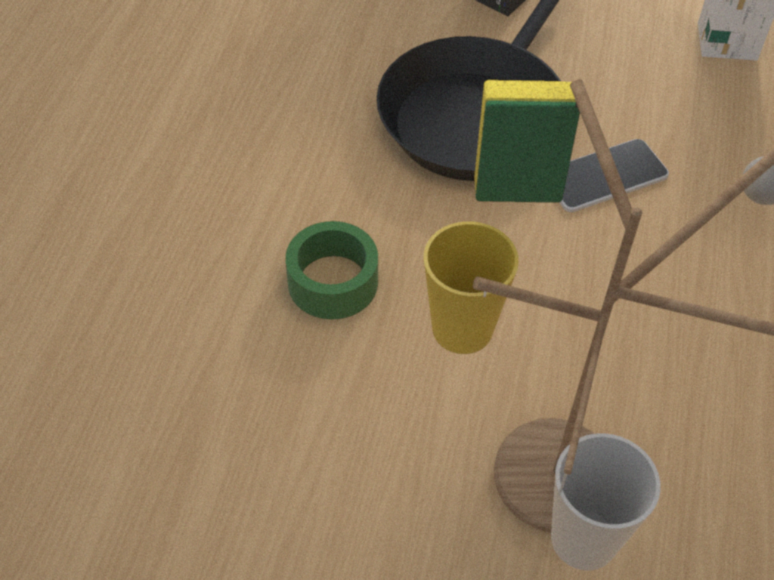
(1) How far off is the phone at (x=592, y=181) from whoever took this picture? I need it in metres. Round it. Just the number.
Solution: 1.3
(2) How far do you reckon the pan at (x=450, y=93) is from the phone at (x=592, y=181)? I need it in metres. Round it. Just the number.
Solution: 0.2
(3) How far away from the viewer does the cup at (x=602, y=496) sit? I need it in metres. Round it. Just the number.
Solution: 0.9
